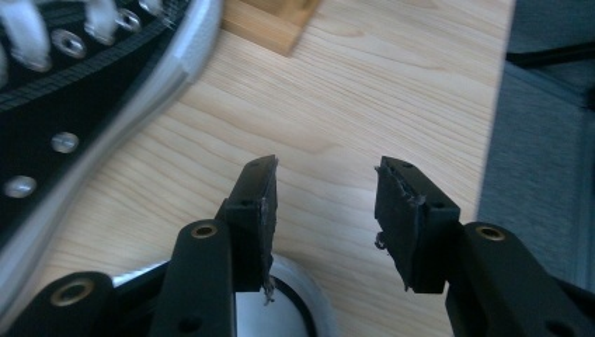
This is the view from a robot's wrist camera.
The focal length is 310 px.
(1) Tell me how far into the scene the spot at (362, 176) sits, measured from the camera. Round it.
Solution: 18 centimeters.
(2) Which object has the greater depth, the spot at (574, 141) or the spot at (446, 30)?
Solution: The spot at (574, 141).
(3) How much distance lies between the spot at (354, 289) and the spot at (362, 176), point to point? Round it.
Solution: 6 centimeters.
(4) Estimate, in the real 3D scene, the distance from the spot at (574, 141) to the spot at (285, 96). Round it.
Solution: 120 centimeters.
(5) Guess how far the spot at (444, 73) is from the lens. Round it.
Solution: 22 centimeters.
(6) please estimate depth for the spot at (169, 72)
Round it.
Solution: 16 centimeters.
